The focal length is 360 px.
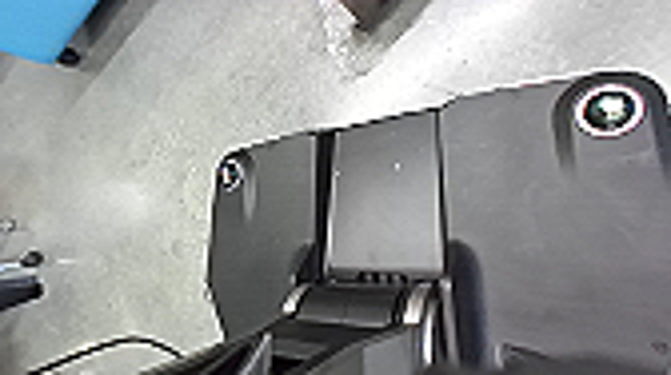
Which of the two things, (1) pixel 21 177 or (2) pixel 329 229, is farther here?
(1) pixel 21 177

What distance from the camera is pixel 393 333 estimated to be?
0.34m

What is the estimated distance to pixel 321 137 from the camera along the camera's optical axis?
59.1 centimetres

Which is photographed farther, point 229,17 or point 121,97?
point 121,97

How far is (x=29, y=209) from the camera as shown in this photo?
1.73 meters

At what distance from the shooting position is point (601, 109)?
376mm

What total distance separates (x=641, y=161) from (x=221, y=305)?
60.6 centimetres

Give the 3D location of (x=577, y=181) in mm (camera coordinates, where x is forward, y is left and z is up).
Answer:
(390, -262, 6)

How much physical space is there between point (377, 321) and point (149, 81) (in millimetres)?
1270

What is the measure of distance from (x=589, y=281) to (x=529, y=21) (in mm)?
527

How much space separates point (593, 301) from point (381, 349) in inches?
9.11

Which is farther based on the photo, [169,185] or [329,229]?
[169,185]

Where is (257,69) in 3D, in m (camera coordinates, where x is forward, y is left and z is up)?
(1.024, 0.219, 0.335)

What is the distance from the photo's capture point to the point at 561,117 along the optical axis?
15.97 inches

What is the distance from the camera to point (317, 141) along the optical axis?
1.913ft

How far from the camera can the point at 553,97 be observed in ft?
1.36

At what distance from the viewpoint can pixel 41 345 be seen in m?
1.57
